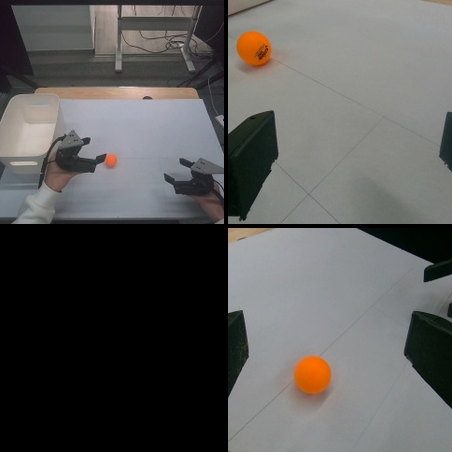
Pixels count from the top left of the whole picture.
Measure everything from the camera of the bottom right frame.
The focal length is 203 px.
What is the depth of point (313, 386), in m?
0.203
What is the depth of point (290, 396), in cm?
22.1
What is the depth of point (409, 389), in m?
0.247
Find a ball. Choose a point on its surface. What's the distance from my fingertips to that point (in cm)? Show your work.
Where the fingertips would meet: pixel (322, 331), depth ≈ 10.8 cm
Ball: pixel (312, 373), depth ≈ 20.2 cm
Forward = object depth - fingertip depth = 20.2 - 10.8 = 9.4 cm
Right of the fingertips ≈ -0.6 cm
Down from the fingertips ≈ 3.8 cm
Distance = sqrt(forward^2 + right^2 + down^2) = sqrt(9.4^2 + (-0.6)^2 + 3.8^2) = 10.2 cm
